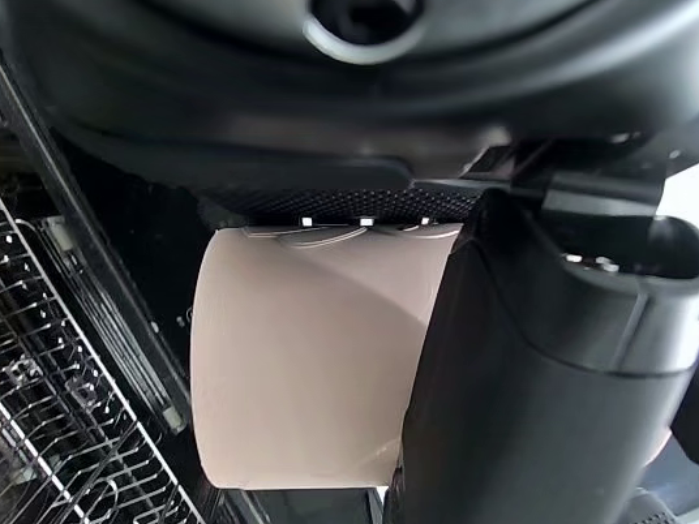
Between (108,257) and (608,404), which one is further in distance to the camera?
(108,257)

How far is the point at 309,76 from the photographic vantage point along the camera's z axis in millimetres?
47

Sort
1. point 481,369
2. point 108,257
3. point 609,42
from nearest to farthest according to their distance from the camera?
point 609,42 → point 481,369 → point 108,257

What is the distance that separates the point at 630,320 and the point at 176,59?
6.4 centimetres

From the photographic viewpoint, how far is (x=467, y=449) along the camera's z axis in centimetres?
6.7

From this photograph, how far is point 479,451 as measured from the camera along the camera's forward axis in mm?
65

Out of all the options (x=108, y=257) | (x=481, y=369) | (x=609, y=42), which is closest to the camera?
(x=609, y=42)

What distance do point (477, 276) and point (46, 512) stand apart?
1.634ft

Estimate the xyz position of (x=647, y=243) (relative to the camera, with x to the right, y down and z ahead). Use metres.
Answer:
(0.046, -0.003, 0.059)

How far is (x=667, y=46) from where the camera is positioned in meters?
0.041

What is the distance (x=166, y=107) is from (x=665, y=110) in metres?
0.061

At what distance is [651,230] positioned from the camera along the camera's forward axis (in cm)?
5.9

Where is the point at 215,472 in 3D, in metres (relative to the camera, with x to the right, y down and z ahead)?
(-0.033, 0.052, 0.097)

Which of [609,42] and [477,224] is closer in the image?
[609,42]

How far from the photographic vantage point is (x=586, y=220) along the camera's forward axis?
59mm

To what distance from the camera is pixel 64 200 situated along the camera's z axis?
27.6 cm

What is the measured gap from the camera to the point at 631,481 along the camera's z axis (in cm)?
5.8

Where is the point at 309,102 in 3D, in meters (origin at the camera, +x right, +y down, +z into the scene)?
(-0.005, -0.019, 0.049)

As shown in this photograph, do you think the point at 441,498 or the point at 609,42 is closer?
the point at 609,42

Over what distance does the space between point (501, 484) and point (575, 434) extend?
16 millimetres

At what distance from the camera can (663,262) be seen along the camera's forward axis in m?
0.058

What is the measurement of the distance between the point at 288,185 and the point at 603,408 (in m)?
0.059

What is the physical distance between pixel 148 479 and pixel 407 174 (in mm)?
464
